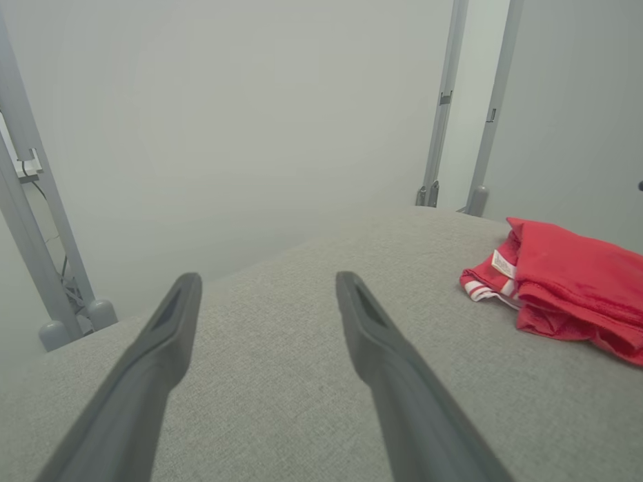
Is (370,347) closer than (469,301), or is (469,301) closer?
(370,347)

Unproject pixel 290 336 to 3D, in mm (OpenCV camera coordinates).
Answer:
(-26, 81, 283)

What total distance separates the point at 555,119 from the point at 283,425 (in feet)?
3.17

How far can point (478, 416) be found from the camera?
0.22 m

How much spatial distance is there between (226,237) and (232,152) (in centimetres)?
17.1

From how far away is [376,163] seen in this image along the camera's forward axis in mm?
928

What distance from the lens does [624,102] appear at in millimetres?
775

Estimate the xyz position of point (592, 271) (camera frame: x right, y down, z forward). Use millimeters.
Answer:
(240, 27, 327)

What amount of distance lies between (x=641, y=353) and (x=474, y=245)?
0.661ft

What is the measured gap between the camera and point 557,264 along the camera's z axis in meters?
0.33

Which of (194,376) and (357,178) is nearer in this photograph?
(194,376)

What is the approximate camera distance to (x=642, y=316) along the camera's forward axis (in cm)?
27.5

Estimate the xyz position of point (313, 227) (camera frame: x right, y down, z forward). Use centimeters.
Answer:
(-2.2, -3.2, 84.9)

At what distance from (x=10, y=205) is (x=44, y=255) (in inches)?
3.44

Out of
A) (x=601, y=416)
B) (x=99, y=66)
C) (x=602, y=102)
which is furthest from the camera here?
(x=602, y=102)

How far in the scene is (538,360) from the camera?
0.27 meters

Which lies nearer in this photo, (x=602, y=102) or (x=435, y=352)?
(x=435, y=352)

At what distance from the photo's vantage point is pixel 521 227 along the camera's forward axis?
0.40 metres

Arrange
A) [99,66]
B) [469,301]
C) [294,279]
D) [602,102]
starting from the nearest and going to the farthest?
[469,301] < [294,279] < [99,66] < [602,102]

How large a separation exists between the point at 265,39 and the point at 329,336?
0.54 meters

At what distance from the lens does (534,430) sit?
0.22 meters

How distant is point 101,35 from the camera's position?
0.42 metres

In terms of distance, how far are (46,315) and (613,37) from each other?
119.4 cm
